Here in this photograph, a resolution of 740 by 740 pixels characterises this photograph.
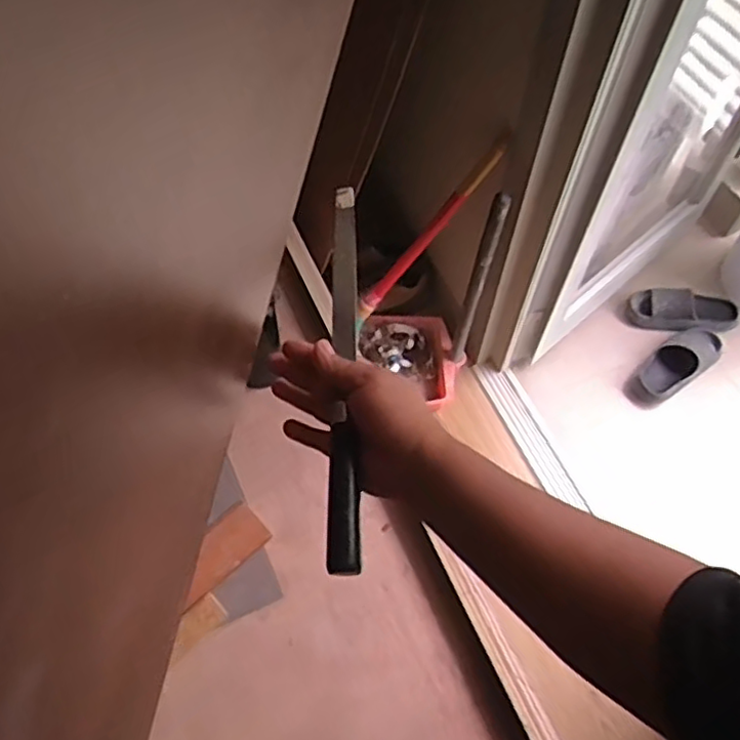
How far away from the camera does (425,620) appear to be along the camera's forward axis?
988mm

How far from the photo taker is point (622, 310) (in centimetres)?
171.8

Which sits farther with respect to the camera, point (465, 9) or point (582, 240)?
point (582, 240)

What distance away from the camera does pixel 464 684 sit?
3.084 feet

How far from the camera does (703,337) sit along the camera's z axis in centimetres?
159.9

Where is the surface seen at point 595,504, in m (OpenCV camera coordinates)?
(0.619, 0.370, 1.869)

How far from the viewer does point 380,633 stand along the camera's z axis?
976 mm

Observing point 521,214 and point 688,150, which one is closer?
point 521,214

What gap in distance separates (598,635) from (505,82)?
0.899 metres

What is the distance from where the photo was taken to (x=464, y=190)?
4.081 ft

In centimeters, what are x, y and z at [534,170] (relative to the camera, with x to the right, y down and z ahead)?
(27.0, -32.8, 112.5)

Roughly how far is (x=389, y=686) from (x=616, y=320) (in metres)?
1.099

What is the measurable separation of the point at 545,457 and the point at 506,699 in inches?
24.86

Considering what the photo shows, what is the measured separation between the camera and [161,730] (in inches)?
35.86

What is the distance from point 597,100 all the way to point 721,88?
3.286 ft

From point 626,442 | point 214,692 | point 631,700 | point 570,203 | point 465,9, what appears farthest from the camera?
point 626,442

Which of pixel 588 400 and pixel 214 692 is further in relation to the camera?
pixel 588 400

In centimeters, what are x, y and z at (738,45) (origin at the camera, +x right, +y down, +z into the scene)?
(88.4, -77.9, 166.7)

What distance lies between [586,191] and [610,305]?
60.5 centimetres

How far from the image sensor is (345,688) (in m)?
0.939

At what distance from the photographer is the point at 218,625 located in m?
0.969

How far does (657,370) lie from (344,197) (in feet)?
3.997

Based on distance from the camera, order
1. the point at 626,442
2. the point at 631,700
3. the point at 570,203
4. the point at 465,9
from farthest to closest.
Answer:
1. the point at 626,442
2. the point at 570,203
3. the point at 465,9
4. the point at 631,700
